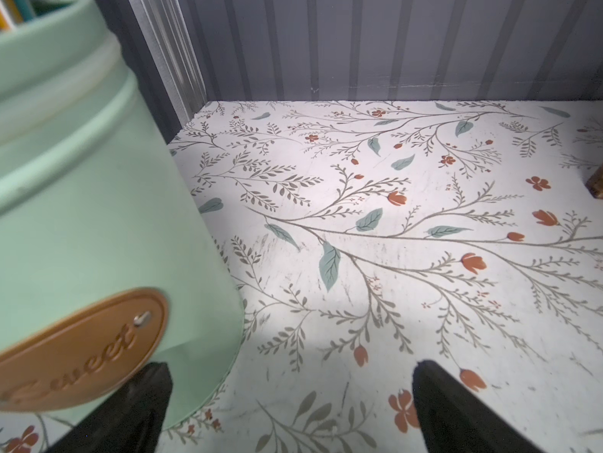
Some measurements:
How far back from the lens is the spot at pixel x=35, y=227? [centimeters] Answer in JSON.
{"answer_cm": 6.0}

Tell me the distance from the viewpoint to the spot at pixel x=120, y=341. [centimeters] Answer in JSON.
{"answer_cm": 8.9}

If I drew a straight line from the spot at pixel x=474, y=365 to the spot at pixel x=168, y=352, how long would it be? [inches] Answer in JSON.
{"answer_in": 6.2}

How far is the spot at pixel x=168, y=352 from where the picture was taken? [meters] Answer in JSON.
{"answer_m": 0.109}

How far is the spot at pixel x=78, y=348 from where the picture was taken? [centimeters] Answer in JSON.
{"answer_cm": 7.9}

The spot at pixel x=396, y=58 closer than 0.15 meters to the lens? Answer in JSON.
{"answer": false}

